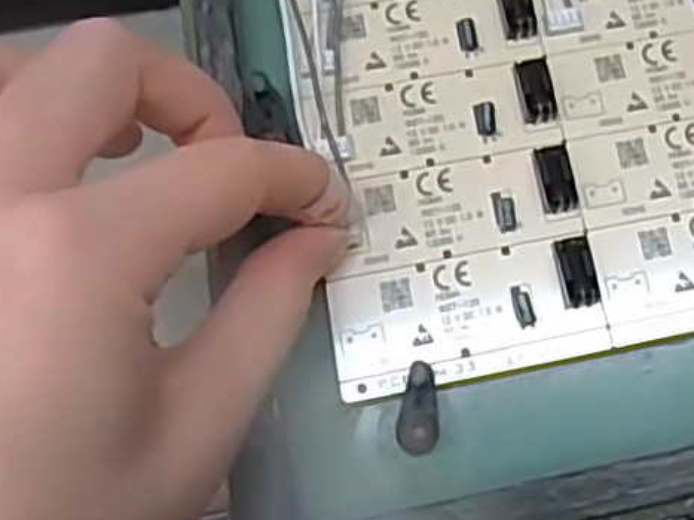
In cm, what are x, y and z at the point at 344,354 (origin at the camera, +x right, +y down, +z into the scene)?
(0.0, 2.2, 23.0)

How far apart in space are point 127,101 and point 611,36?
125 millimetres

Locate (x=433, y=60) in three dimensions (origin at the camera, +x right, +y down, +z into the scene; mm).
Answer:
(23, -53, 243)

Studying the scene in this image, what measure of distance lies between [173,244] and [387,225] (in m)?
0.076

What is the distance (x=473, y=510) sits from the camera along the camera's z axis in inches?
8.29

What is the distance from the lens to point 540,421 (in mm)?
222

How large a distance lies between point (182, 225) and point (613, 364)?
109mm

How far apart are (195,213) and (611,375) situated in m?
0.107

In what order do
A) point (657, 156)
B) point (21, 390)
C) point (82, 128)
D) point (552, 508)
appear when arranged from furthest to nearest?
point (657, 156) → point (552, 508) → point (82, 128) → point (21, 390)

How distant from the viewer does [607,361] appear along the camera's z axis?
222 mm

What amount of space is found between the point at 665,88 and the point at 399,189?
0.075 meters

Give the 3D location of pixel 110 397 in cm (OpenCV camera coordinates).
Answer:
(-3.7, 2.1, 16.4)

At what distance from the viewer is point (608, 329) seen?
0.223 metres

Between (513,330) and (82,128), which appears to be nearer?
(82,128)

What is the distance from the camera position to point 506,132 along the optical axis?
23.5 cm

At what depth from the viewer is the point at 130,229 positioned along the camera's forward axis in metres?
0.165

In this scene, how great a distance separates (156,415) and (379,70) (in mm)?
111

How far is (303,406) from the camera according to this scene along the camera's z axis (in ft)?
0.746

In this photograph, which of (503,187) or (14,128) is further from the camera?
(503,187)

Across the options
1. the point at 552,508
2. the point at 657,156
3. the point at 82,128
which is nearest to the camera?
the point at 82,128

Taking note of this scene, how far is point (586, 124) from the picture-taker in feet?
0.767

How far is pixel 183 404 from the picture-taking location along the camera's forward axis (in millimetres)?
179

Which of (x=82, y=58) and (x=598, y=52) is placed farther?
(x=598, y=52)
